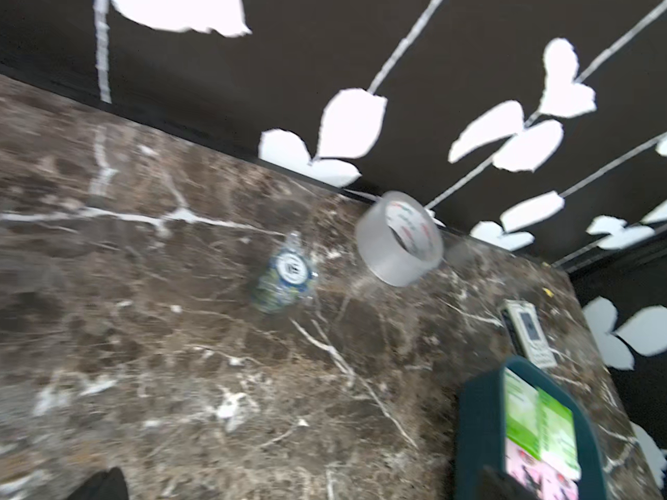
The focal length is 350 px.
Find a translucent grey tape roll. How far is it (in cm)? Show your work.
Location: (390, 235)
Opposite edges: (371, 206), (424, 273)
Apparent size = sqrt((424 - 371)**2 + (273 - 206)**2) = 85 px
Physical size ~ 9.4 cm
Depth = focal length * physical size / apparent size = 350 * 9.4 / 85 = 38.7 cm
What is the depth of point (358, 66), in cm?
34.0
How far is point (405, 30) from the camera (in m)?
0.316
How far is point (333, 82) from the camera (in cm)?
35.2
